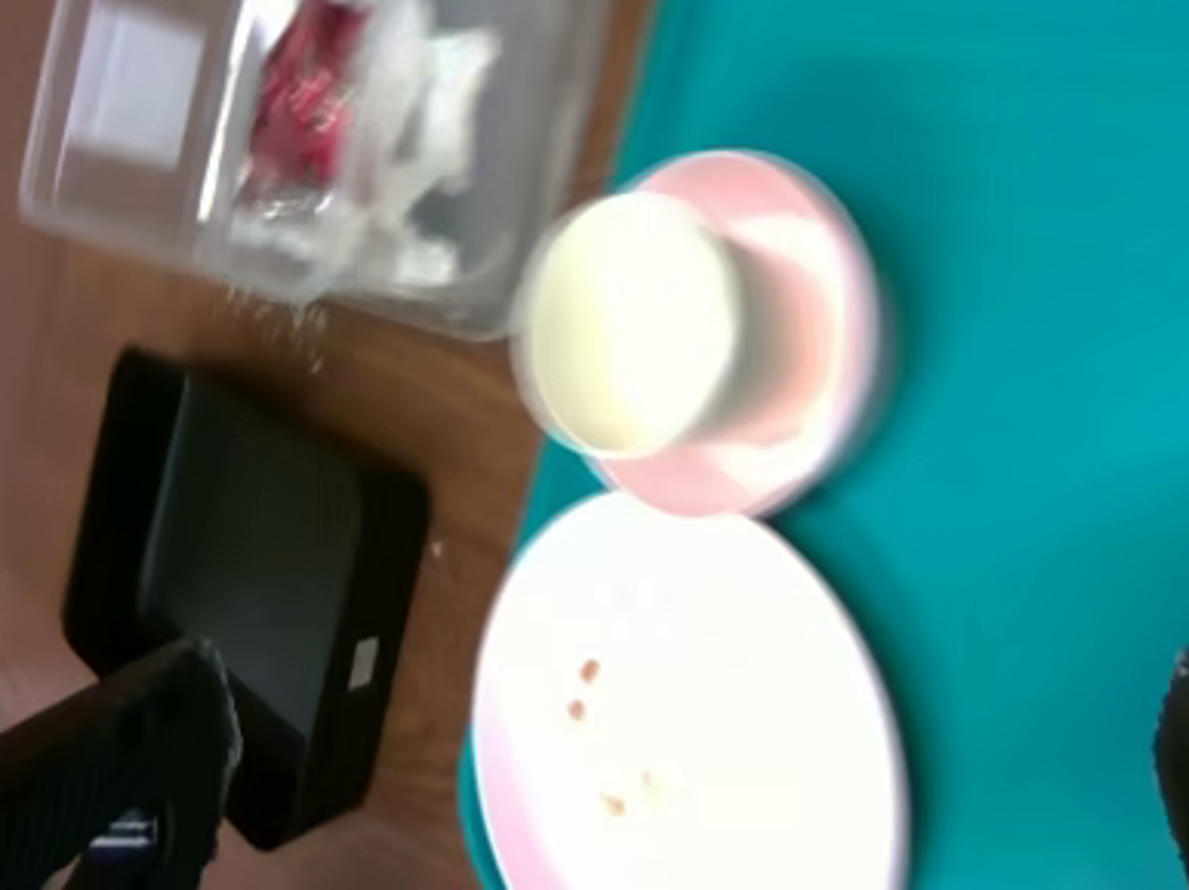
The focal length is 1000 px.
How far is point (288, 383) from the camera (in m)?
0.550
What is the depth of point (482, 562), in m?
0.440
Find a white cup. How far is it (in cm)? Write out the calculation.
Position in the image: (648, 318)
Opposite edges: (615, 195), (665, 449)
Span in pixels = sqrt((665 - 615)^2 + (449 - 195)^2) = 259 px
Physical span: about 7.7 cm
Depth = focal length * physical span / span in pixels = 1000 * 7.7 / 259 = 29.7 cm
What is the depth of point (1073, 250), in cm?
29.9
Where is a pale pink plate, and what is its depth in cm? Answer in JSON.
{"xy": [750, 195], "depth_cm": 31.6}
